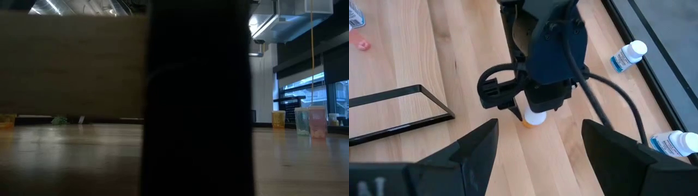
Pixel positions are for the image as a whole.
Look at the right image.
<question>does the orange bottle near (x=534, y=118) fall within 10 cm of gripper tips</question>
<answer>No.</answer>
